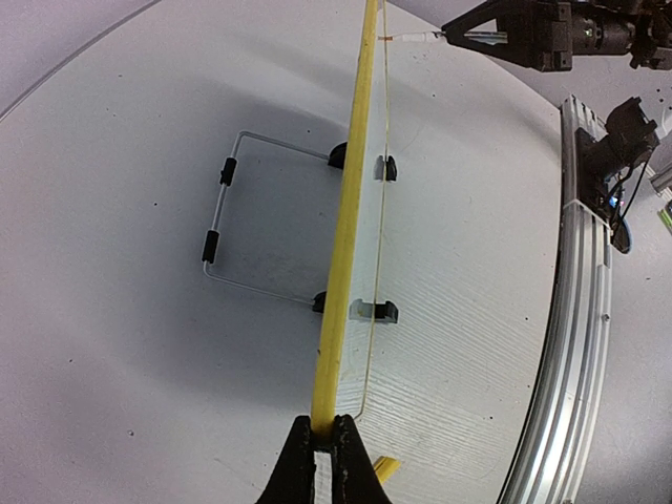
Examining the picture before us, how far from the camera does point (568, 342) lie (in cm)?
34.4

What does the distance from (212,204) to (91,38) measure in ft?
1.194

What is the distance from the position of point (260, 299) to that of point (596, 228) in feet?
1.608

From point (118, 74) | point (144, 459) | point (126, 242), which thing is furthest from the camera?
point (118, 74)

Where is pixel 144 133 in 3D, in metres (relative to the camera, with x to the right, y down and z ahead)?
(-0.197, -0.120, 0.338)

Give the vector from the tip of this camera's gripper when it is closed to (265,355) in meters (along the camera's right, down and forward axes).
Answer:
(-0.051, 0.038, 0.187)

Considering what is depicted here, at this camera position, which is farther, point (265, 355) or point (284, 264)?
point (284, 264)

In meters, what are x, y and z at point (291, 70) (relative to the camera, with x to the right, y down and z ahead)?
(-0.046, -0.226, 0.425)

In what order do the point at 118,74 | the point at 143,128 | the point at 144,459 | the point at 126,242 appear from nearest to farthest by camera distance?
the point at 144,459 < the point at 126,242 < the point at 143,128 < the point at 118,74

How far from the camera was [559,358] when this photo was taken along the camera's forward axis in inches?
13.17

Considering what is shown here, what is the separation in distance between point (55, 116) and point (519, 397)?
61.3 cm

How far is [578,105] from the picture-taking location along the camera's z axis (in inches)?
22.08

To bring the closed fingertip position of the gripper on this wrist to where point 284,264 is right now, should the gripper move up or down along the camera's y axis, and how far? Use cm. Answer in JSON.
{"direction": "up", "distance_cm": 3.5}

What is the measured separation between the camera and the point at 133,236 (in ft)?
0.962

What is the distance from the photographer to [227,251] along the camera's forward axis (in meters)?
0.309

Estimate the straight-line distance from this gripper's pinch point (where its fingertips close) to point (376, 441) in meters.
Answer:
0.214

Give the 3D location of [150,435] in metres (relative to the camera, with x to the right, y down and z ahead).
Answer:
(-0.139, 0.149, 0.231)

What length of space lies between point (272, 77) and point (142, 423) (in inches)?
15.84

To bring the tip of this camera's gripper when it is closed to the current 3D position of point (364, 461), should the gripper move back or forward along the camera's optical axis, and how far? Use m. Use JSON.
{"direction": "back", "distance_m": 0.025}

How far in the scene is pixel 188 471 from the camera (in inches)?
8.91

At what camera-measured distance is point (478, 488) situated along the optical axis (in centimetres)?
26.6

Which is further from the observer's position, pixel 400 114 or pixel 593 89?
pixel 593 89

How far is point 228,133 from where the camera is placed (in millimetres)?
361

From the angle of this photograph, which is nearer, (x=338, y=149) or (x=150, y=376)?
(x=150, y=376)

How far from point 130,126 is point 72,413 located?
11.55 inches

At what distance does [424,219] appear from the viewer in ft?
1.224

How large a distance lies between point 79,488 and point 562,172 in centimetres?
72.7
